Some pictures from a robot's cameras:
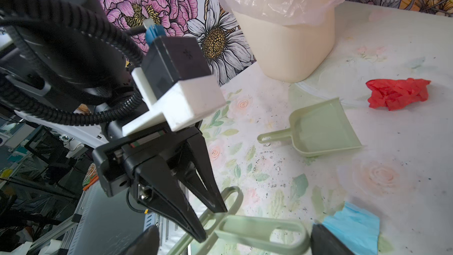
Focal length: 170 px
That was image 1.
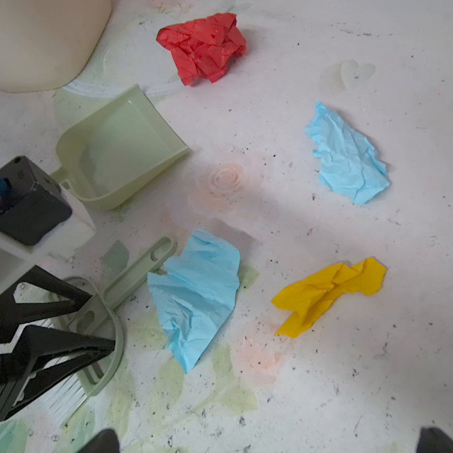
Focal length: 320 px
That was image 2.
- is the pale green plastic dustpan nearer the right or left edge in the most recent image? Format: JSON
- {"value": "left"}
